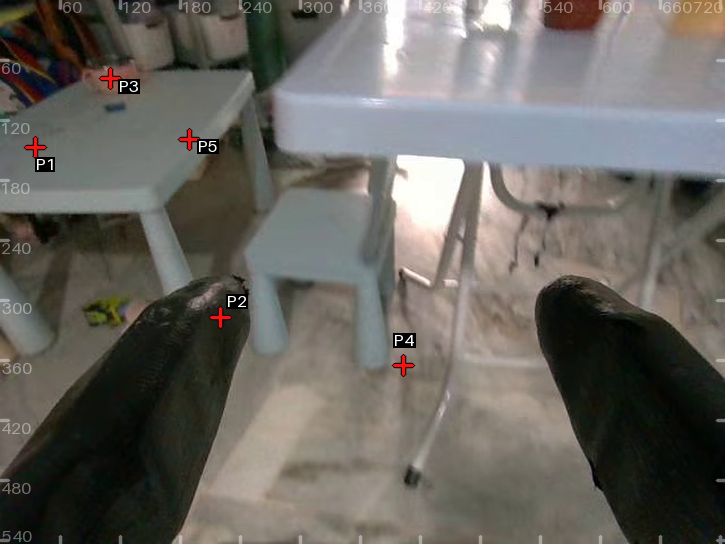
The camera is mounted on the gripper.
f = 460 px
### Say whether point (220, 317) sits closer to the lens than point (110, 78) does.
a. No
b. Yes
b

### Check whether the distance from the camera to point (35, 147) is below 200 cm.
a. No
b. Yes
b

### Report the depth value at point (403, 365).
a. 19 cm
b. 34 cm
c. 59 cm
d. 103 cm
d

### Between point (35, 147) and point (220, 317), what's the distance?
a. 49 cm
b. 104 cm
b

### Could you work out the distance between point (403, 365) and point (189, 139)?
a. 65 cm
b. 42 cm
a

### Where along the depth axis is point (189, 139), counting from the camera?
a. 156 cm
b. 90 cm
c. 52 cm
b

